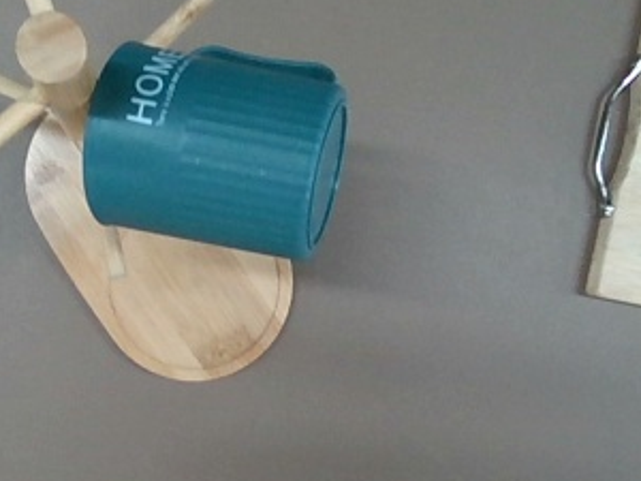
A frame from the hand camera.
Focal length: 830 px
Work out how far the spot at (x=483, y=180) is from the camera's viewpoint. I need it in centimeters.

63.2 cm

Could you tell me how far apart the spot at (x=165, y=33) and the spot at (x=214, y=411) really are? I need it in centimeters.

27.8 cm

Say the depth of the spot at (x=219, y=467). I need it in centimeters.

58.8 cm

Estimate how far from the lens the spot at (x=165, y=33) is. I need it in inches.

16.8 in

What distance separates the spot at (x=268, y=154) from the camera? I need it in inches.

13.3 in

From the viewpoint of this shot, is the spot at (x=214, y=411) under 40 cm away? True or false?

false

